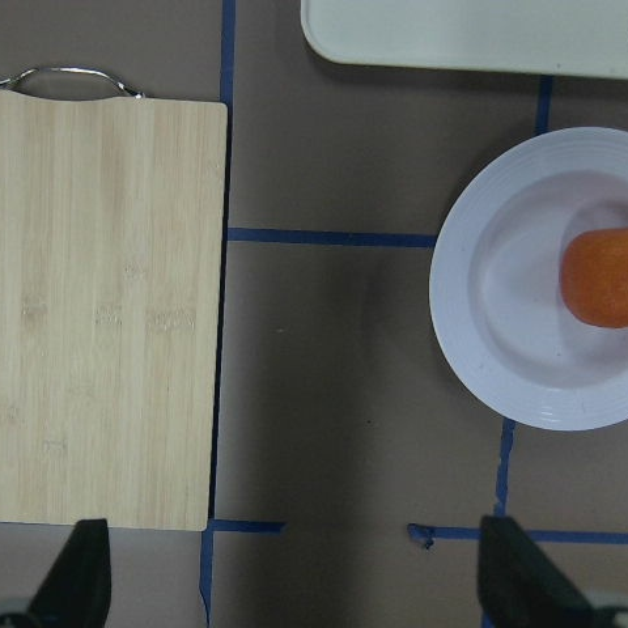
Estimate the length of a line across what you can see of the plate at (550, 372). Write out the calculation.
Real size: about 21.5 cm
Opposite edges: (542, 135), (542, 427)
Size in pixels = 427 - 135 = 292 px
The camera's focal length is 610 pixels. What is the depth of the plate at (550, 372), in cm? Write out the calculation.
Depth = focal length * real size / size in pixels = 610 * 21.5 / 292 = 44.9 cm
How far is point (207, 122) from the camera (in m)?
0.444
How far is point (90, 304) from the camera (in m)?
0.460
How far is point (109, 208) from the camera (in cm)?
45.0
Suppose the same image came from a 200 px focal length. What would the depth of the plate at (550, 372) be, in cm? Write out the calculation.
Depth = focal length * real size / size in pixels = 200 * 21.5 / 292 = 14.7 cm
